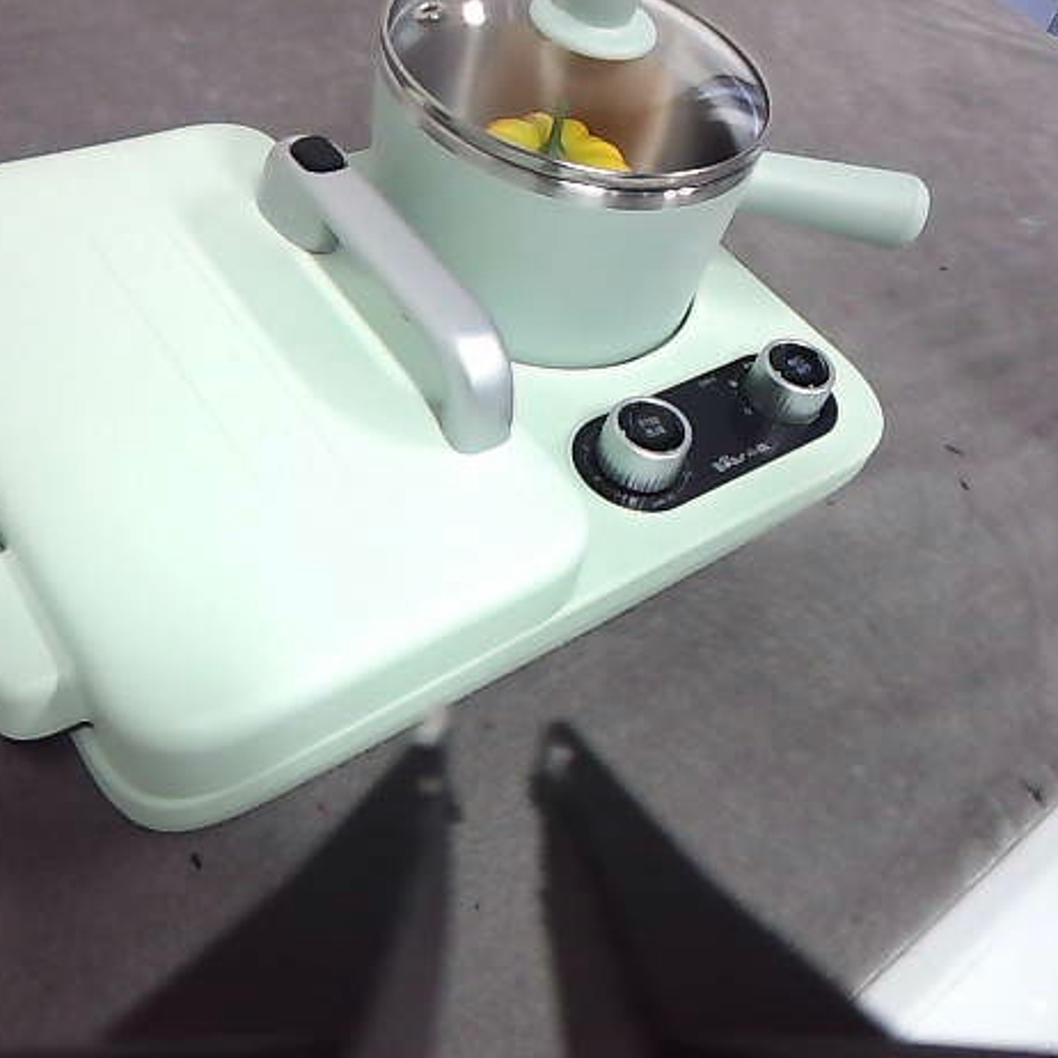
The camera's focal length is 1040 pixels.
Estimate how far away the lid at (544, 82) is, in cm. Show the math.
Real span ≈ 14.9 cm
Endpoints: (390, 82), (763, 82)
Span in pixels = 763 - 390 = 373 px
Depth = focal length × real span / span in pixels = 1040 × 14.9 / 373 = 41.5 cm
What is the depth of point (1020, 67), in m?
0.83
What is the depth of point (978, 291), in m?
0.63
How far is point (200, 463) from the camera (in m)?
0.32
